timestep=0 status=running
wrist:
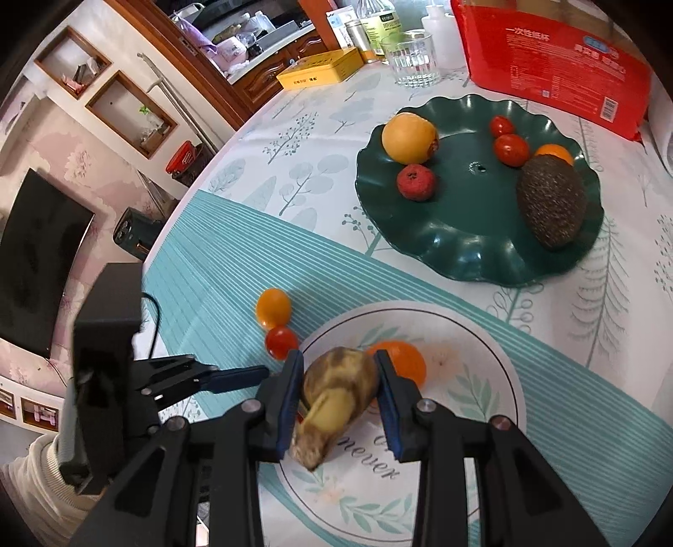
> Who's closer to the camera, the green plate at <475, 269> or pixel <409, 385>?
Pixel <409, 385>
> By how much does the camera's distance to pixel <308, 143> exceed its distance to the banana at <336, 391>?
23.3 cm
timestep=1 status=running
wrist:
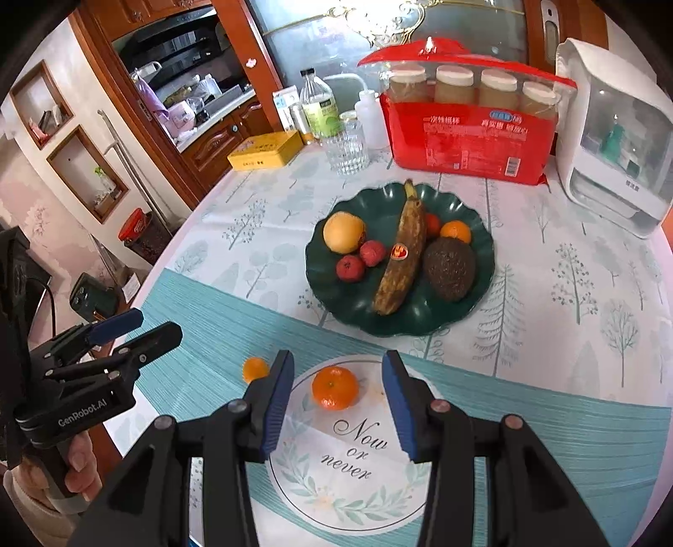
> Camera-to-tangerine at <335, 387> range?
23.0 cm
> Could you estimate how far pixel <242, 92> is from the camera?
128.1 cm
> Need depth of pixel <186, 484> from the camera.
5.1 cm
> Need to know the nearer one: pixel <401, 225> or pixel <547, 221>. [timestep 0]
Pixel <547, 221>
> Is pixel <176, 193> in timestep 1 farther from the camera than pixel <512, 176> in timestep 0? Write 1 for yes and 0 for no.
1
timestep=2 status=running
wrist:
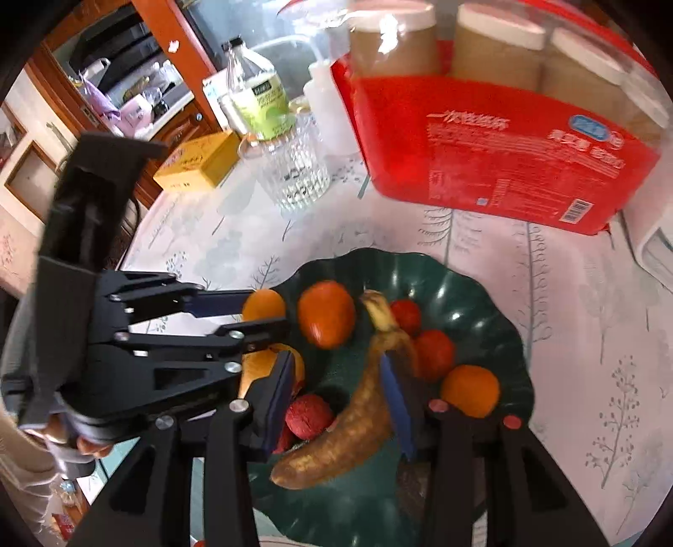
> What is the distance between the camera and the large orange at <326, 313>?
16.4 cm
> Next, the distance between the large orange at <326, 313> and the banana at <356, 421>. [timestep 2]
7.0 cm
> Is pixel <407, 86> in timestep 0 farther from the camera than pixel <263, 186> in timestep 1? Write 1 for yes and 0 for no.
0
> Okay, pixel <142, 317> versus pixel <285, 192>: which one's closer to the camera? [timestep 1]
Pixel <142, 317>
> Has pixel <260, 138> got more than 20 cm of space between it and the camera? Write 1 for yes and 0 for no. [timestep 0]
1
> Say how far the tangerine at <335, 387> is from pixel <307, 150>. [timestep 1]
55.1 cm
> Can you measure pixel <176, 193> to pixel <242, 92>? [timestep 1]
84.4 cm
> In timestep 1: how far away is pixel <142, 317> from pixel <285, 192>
37.3 cm
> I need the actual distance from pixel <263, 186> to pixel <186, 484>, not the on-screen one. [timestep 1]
55.6 cm
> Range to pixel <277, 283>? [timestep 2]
24.8 cm
